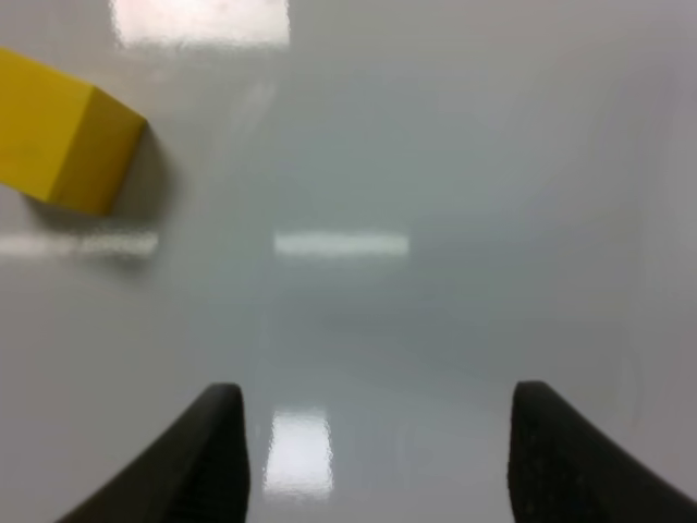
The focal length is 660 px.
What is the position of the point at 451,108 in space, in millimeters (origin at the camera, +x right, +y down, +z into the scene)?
(39, -60, 259)

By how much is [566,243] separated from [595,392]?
0.061 m

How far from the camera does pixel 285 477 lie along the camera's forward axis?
0.847ft

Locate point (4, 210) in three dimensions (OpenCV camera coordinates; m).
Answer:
(-0.126, -0.019, 0.244)

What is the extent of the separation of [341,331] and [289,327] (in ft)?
0.067

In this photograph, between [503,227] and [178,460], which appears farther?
[503,227]

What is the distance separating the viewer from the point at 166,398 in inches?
9.73

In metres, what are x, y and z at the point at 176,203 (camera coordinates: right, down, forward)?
(-0.065, -0.022, 0.249)

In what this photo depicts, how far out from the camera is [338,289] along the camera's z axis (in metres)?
0.258

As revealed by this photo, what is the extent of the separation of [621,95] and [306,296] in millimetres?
147

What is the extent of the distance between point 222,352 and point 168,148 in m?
0.079

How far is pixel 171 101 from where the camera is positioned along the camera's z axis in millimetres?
247

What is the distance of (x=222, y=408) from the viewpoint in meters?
0.106

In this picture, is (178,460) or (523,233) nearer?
(178,460)

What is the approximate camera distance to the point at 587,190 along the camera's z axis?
0.267 m

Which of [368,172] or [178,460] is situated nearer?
[178,460]

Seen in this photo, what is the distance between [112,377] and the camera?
247mm

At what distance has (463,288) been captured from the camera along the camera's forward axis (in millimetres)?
262

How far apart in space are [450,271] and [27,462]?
0.171 m

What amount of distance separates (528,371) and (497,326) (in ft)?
0.070

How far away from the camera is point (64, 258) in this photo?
0.809ft
